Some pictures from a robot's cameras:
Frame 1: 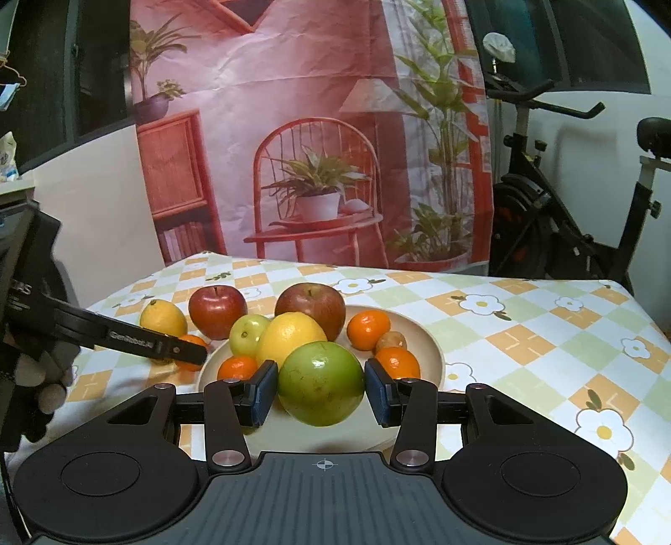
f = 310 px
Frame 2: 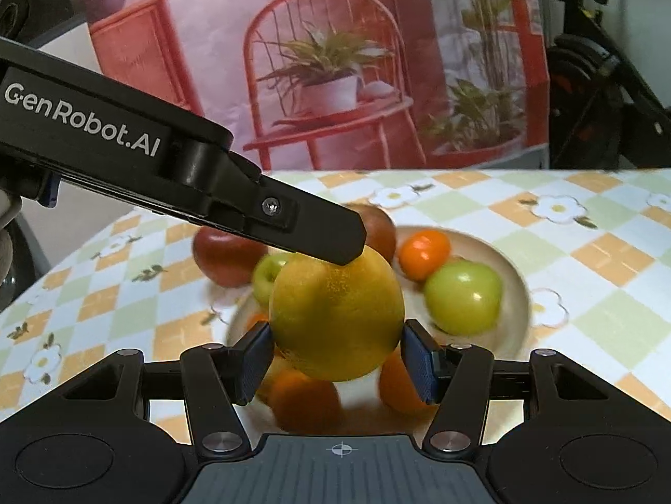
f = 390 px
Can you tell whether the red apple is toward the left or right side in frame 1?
left

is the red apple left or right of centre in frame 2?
left

